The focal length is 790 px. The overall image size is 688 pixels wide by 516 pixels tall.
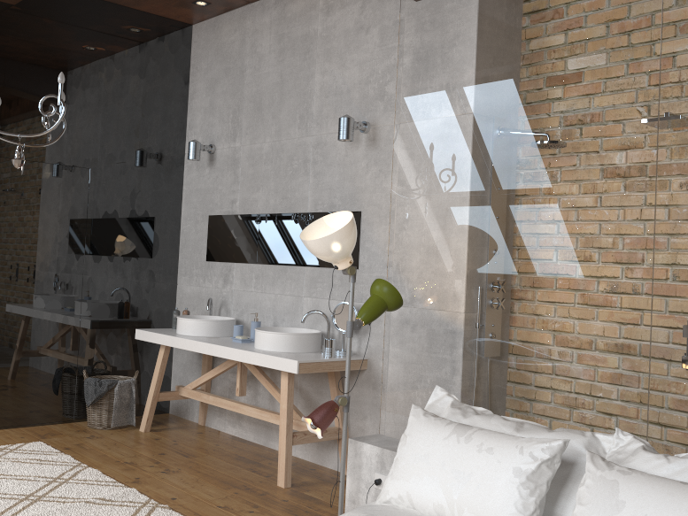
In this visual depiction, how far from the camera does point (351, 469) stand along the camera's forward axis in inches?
150

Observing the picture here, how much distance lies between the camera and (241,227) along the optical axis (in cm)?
608

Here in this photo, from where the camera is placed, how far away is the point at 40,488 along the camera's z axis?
4.42 metres

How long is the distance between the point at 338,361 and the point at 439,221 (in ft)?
4.69

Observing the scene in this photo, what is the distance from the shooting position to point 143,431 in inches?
236

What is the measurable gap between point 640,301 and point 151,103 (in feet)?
15.6

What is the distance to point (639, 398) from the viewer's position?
295 centimetres

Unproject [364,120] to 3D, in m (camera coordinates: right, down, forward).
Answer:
(0.13, -0.90, 5.10)

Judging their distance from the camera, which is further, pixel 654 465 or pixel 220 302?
pixel 220 302

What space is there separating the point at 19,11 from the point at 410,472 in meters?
4.73

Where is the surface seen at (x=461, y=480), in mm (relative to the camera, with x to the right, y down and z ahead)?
(417, 785, 2796)

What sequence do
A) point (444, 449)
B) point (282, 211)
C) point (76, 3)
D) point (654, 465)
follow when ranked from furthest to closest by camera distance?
point (76, 3) > point (282, 211) > point (444, 449) > point (654, 465)

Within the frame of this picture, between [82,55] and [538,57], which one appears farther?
[82,55]

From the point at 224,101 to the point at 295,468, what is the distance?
9.78ft

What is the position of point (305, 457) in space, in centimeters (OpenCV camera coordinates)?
(-26, 135, 539)

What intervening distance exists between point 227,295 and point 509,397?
326 cm

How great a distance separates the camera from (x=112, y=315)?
6394mm

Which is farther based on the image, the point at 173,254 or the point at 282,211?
the point at 173,254

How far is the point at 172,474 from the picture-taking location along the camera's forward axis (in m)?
4.86

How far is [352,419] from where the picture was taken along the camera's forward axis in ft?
16.6

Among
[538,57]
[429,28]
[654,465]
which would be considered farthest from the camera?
[429,28]

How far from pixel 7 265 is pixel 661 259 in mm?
4693

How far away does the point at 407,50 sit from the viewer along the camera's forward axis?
395cm
